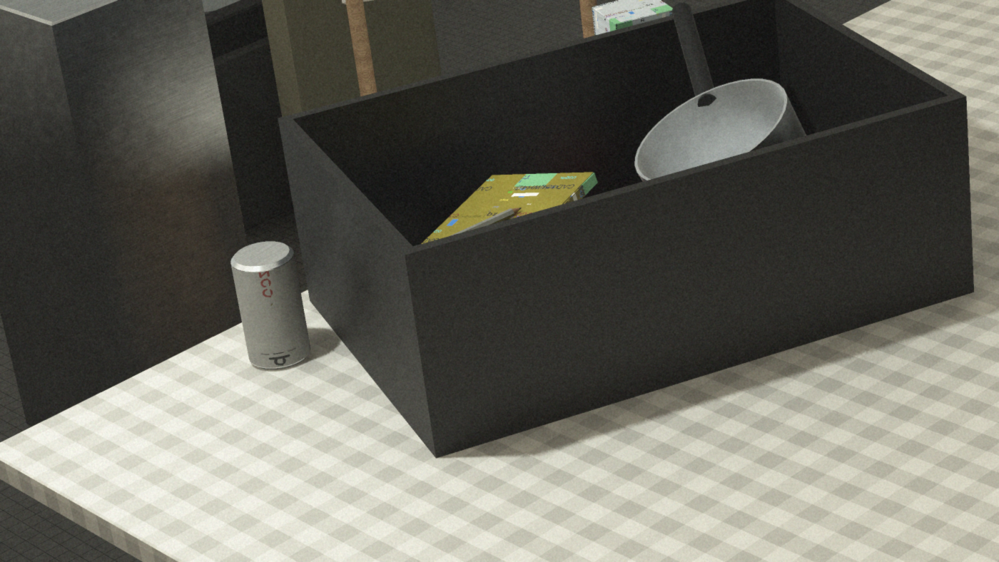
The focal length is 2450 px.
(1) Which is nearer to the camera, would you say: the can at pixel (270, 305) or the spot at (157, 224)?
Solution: can at pixel (270, 305)
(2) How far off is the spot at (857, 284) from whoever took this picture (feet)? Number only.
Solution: 8.1
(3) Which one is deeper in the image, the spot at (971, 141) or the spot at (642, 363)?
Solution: spot at (971, 141)
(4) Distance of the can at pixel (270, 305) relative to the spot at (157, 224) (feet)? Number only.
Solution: 4.5
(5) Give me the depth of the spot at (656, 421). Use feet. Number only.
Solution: 7.8
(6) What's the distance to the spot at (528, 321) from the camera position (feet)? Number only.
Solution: 7.7
